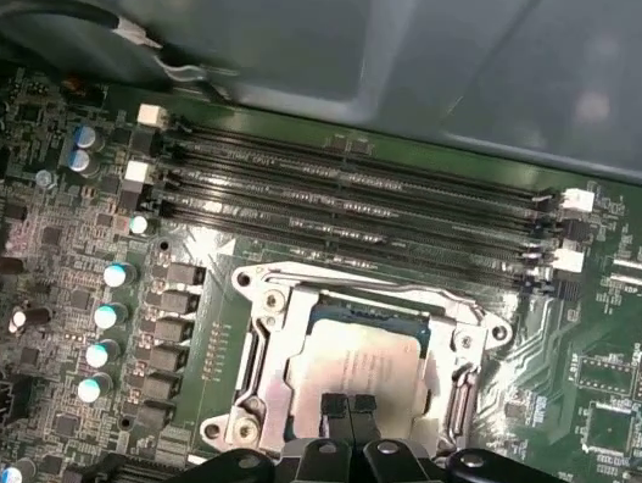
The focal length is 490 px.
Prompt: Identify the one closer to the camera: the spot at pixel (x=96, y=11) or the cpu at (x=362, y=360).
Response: The spot at pixel (x=96, y=11).

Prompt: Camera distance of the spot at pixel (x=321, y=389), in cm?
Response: About 16.8 cm from the camera.

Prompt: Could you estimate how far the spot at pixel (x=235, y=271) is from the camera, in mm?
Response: Approximately 176 mm.

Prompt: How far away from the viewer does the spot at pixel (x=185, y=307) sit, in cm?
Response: That's 17.1 cm.

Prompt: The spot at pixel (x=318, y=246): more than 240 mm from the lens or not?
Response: No

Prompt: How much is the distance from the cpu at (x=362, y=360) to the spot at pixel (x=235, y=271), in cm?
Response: Best guess: 5.5 cm.

